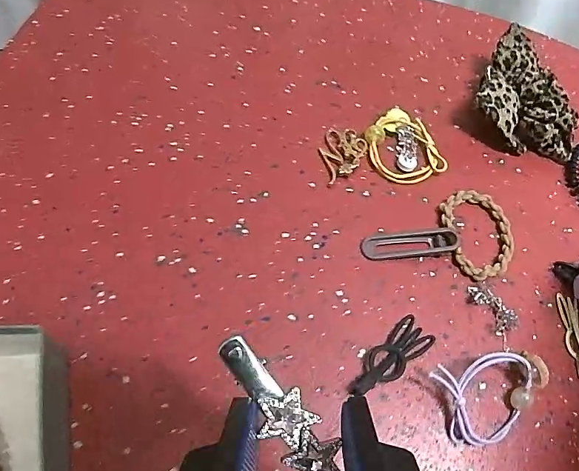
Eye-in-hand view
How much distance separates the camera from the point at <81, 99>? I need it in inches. 12 inches
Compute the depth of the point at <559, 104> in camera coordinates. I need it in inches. 12 inches
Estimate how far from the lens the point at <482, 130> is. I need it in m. 0.32 metres
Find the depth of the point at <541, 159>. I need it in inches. 12 inches
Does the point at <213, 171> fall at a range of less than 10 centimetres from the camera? No
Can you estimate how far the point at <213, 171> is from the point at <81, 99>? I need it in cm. 13 centimetres
